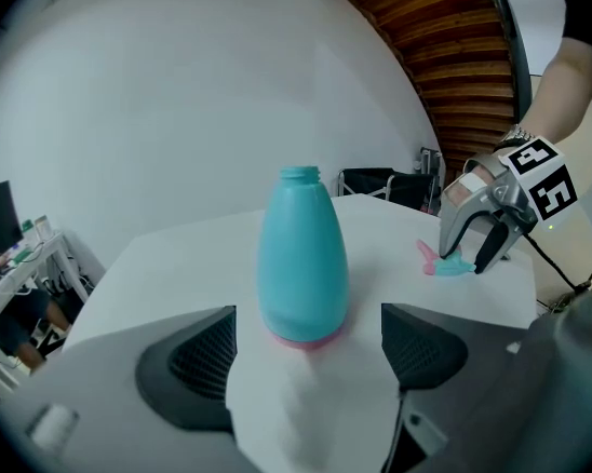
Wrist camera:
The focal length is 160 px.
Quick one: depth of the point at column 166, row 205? I'd say 94.0 centimeters.
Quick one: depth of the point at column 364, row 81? I'd say 106.6 centimeters.
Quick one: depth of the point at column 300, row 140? I'd say 111.6 centimeters.
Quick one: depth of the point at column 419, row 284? I'd say 17.4 centimeters.
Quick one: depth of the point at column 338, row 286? I'd say 11.1 centimeters.
